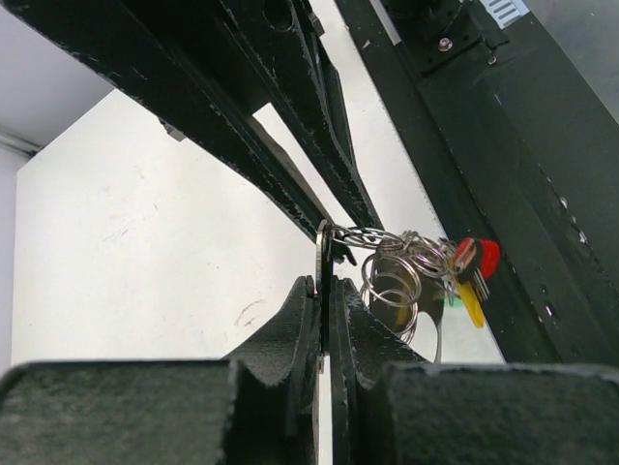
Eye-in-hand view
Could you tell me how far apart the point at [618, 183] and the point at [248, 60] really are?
Approximately 32.8 cm.
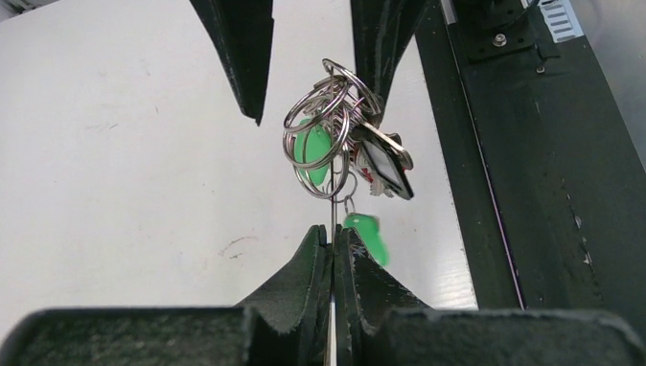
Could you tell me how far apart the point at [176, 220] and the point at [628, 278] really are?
Approximately 44.6 cm.
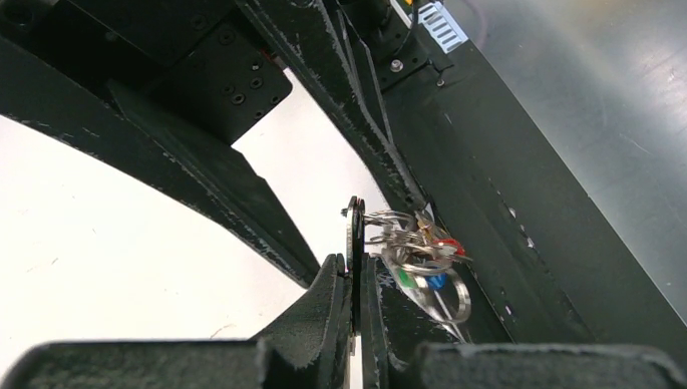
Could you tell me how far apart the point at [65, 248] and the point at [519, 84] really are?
Approximately 57.6 cm.
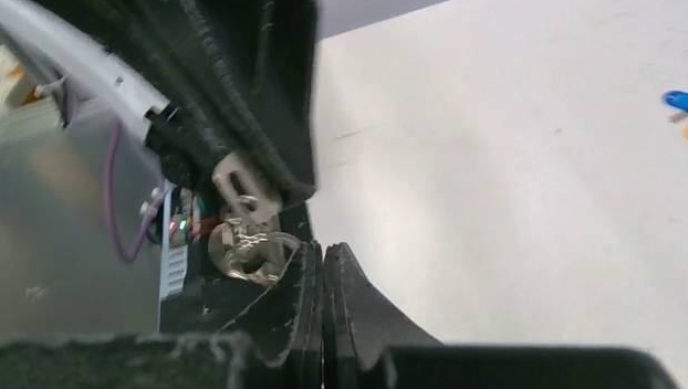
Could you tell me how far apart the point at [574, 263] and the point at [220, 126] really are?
Approximately 35.1 cm.
